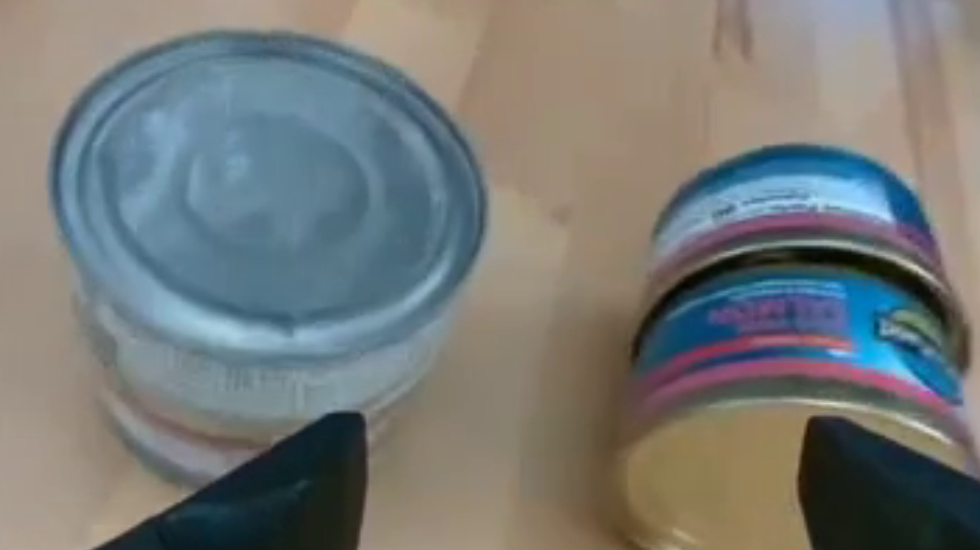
How much farther forward along the tool axis is the lid at (x=266, y=177) than the fingertips? Answer: 7.9 centimetres.
what sideways move puts the gripper in line with the lid at (x=266, y=177)? Answer: Left 5.7 centimetres.
